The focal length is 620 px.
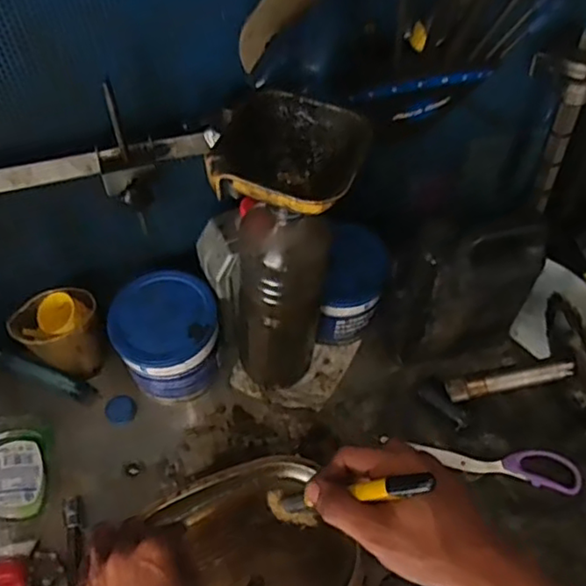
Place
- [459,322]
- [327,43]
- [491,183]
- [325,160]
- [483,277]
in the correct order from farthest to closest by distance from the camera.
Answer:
[491,183] → [459,322] → [483,277] → [325,160] → [327,43]

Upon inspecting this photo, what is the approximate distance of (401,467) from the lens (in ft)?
1.466

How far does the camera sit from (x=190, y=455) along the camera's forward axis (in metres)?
0.625

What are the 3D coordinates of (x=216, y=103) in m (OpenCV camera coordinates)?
(-0.061, -0.150, 0.495)

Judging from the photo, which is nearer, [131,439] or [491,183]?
[131,439]

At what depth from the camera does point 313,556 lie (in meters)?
0.555

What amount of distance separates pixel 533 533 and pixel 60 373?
493 millimetres

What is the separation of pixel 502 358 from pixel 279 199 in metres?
0.386

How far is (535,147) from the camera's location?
657 mm

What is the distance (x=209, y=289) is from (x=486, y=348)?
30.8 cm

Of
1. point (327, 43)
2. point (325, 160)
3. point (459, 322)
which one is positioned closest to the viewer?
point (327, 43)

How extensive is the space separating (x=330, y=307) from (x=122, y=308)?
20.3cm

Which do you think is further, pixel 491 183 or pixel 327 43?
pixel 491 183

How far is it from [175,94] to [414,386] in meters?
0.375

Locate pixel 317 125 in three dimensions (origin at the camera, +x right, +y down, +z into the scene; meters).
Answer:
(0.017, -0.121, 0.448)

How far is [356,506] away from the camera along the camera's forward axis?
17.25 inches

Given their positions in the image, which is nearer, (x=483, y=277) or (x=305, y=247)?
(x=305, y=247)

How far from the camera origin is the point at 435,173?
656 mm

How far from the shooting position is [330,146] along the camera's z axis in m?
0.450

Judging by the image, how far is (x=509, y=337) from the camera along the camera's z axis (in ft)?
2.290

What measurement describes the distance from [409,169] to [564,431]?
31.0 cm

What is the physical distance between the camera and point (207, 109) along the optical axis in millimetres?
498

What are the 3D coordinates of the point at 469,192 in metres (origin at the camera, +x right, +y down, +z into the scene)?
(0.196, -0.111, 0.691)
